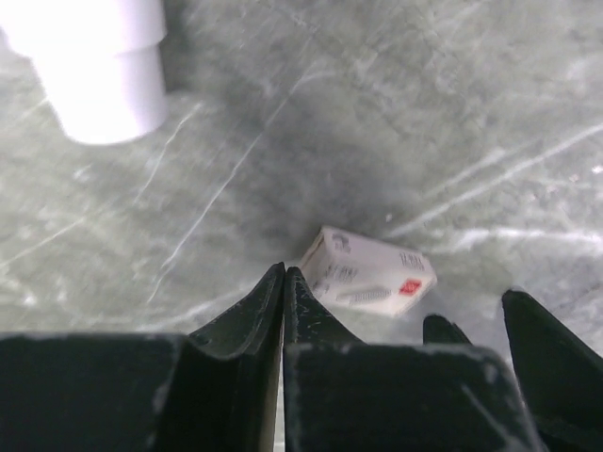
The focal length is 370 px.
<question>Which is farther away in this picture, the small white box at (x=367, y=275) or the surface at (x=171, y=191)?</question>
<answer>The small white box at (x=367, y=275).</answer>
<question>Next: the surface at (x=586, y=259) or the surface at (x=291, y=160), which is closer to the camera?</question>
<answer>The surface at (x=291, y=160).</answer>
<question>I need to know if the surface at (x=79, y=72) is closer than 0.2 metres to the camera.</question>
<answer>Yes.</answer>
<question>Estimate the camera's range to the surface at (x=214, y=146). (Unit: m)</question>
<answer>~0.122 metres.</answer>
